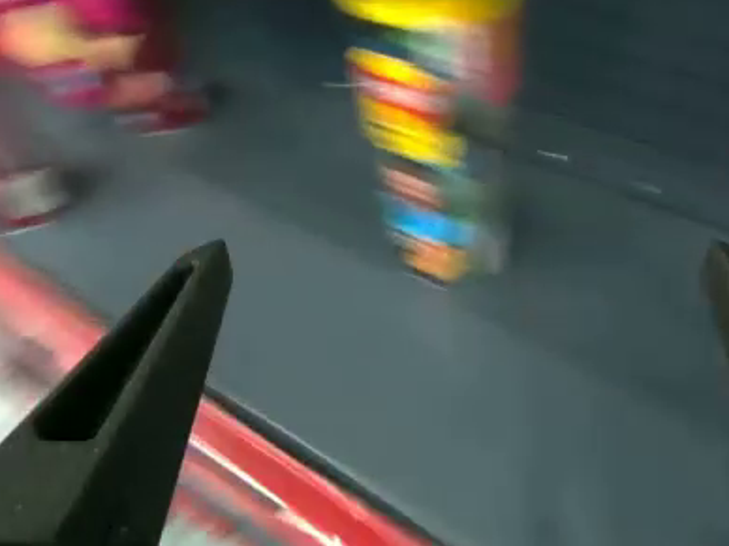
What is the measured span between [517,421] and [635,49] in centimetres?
25.3

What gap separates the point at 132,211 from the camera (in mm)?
527

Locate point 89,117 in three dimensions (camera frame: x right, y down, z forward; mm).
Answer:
(-262, -150, 626)

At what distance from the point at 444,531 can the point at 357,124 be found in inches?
14.36

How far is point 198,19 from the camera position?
0.670m

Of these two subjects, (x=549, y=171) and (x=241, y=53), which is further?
(x=241, y=53)

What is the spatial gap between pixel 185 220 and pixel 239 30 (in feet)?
0.808

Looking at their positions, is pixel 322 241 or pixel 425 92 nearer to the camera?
pixel 425 92

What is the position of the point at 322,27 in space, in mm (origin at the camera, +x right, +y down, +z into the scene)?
(-36, -222, 569)

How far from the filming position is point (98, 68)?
0.542 metres

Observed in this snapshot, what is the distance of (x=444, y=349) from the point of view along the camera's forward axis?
40.0 cm

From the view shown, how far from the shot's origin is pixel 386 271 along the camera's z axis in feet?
1.477

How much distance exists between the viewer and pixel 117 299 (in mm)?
464

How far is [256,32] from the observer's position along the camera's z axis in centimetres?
63.6

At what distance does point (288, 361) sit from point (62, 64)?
0.334 metres

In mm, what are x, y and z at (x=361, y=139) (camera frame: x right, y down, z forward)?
(0, -117, 551)

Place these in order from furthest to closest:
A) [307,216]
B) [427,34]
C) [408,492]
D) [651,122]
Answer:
[307,216], [651,122], [408,492], [427,34]

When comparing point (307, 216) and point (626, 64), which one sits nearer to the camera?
point (626, 64)

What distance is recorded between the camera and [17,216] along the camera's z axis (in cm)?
51.1

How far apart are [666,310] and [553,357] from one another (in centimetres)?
8.6

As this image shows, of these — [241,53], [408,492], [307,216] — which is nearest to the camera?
[408,492]

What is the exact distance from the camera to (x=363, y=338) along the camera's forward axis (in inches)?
16.31

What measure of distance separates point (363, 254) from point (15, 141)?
272mm
